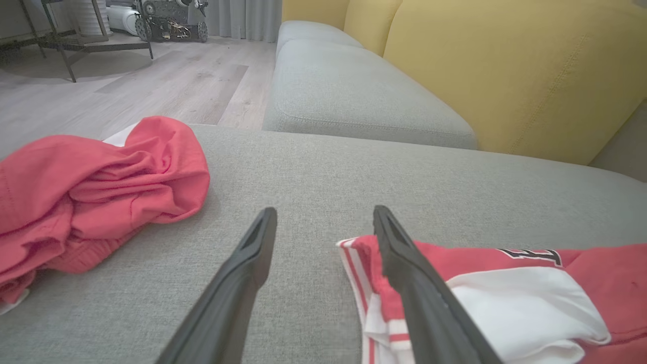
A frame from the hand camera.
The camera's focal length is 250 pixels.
* **camera-to-garment at pixel (531, 303) distance (centimetres):** 16.8
* **camera-to-pixel (358, 182) distance (centimetres):** 30.0
* **camera-to-pixel (181, 112) distance (centimetres):** 125.1
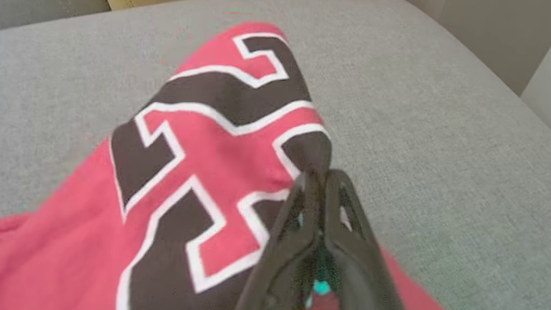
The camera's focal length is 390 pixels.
* **camera-to-pixel (498, 2) distance (centimetres):** 41.8
* **camera-to-red garment at pixel (50, 263) distance (centimetres):** 16.1
* **camera-to-pixel (436, 46) distance (centimetres):** 30.9
